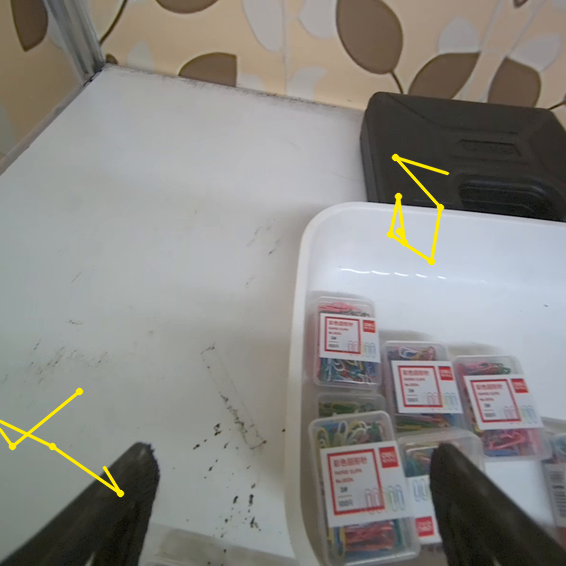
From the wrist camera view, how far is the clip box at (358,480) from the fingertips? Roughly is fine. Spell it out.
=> Ten centimetres
